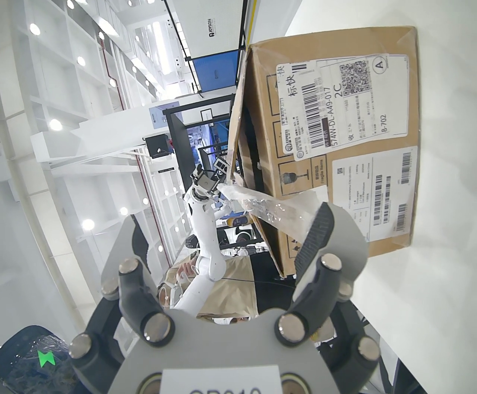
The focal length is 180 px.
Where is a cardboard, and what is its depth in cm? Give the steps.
Pixel: (257, 93)
Endpoints: (320, 32), (324, 184)
Size in the image = sqrt((324 - 320)^2 + (184 - 32)^2) = 152 px
True size ≈ 13.8 cm
Depth = focal length * true size / size in the image = 180 * 13.8 / 152 = 16.3 cm
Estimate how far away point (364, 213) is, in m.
0.194
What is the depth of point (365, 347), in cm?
6.0
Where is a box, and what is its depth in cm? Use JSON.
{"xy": [337, 122], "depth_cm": 16.5}
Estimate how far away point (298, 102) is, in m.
0.158
